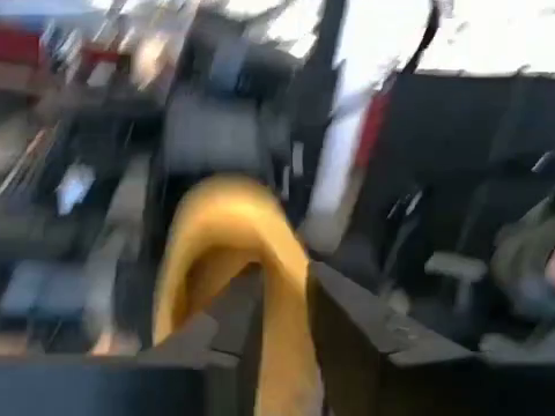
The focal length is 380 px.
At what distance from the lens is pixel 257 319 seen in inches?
3.00

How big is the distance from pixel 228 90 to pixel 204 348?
0.550 feet

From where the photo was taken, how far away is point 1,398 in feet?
0.111

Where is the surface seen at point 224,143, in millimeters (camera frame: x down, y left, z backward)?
(-28, 24, -165)

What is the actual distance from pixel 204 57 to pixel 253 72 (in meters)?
0.028

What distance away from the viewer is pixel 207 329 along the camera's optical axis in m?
0.065

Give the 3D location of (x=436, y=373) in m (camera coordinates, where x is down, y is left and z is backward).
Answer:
(0.019, -0.018, -0.044)

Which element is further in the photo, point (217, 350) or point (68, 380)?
point (217, 350)

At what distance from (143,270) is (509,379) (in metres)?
0.148

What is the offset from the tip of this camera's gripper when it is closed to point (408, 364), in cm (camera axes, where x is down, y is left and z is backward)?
(0.1, -1.6, 5.7)

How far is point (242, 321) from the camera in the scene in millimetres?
69

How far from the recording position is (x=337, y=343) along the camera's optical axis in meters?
0.077

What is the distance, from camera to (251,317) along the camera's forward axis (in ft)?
0.234

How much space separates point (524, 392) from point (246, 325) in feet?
0.139

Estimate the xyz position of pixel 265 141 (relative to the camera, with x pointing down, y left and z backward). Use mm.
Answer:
(-31, 6, -176)

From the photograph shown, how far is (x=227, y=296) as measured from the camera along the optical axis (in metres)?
0.081

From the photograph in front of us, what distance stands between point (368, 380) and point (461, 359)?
0.026m

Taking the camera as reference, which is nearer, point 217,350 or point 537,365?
point 537,365

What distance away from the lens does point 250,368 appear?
6.7cm

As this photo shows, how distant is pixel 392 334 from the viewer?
6.5 cm

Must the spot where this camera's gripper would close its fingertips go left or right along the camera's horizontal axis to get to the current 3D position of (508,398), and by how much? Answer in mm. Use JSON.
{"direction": "right", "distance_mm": 19}

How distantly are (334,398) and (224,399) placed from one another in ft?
0.145

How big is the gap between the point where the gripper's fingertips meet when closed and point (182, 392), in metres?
0.076
